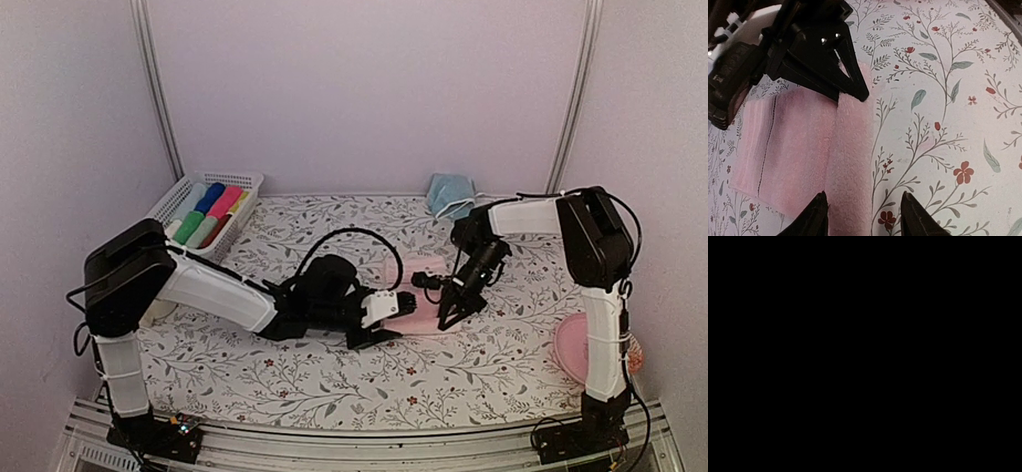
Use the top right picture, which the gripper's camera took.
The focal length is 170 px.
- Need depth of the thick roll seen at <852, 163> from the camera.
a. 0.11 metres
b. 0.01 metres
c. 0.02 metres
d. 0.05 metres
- a
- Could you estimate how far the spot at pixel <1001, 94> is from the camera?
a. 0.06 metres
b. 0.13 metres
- b
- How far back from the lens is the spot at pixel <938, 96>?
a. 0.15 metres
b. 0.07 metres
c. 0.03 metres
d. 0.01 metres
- a
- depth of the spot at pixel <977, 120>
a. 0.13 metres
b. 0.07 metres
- a
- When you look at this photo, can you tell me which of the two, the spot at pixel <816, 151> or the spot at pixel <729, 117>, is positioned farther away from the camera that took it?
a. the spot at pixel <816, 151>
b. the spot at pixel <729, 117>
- a
